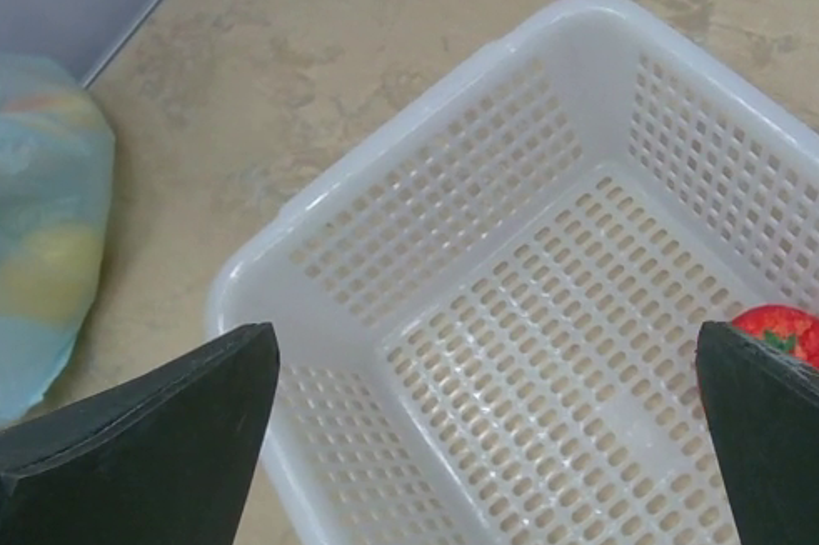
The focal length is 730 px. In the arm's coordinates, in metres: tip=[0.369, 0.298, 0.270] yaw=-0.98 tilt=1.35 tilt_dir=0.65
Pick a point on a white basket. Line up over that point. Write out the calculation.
White basket: at (324, 225)
Spot straight below the gripper: (627, 510)
Error right in the image: about -0.127 m
Error up in the image: about 0.127 m
Image right, in the arm's axes = (cos(yaw), sin(yaw)) = (cos(-0.98), sin(-0.98)) = (0.557, -0.830)
Image up, in the arm's axes = (-sin(yaw), cos(yaw)) = (0.830, 0.557)
Move = error right * image right + error up * image up = -0.127 * (0.557, -0.830) + 0.127 * (0.830, 0.557) = (0.035, 0.176) m
Goal = tip + move = (0.369, 0.298) + (0.035, 0.176) = (0.404, 0.474) m
Distance to move = sqrt(0.035^2 + 0.176^2) = 0.179 m
Lined up before moving (within 0.02 m)? 0.179 >= 0.02, so no
